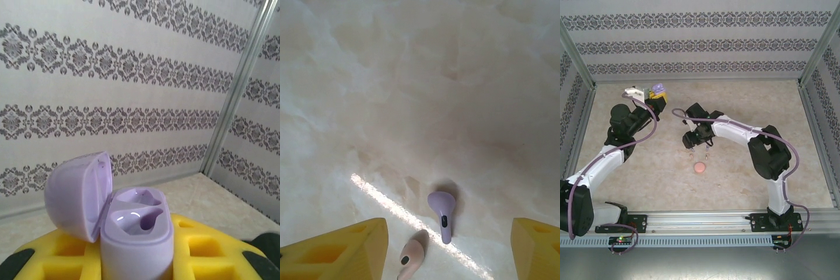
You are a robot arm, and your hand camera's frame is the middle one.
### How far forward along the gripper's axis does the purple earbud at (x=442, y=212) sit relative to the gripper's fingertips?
The purple earbud at (x=442, y=212): 1.2 in.

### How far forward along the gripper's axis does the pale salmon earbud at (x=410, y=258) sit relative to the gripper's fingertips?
The pale salmon earbud at (x=410, y=258): 0.9 in.

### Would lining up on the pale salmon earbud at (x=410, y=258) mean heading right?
No

